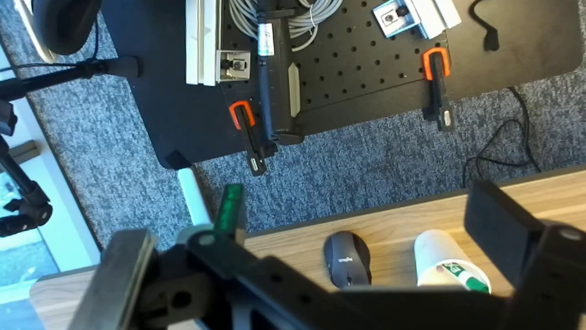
distance from camera to the mouse at (347,257) (mm):
614
depth of the surface at (23,160) (mm):
1437
estimated depth of the surface at (245,15) (mm):
528
nearer of the surface at (460,70) and the surface at (410,276):
surface at (460,70)
the surface at (353,34) range from camera (mm):
529
how much farther the surface at (392,170) is than the surface at (382,49) (mm):
865
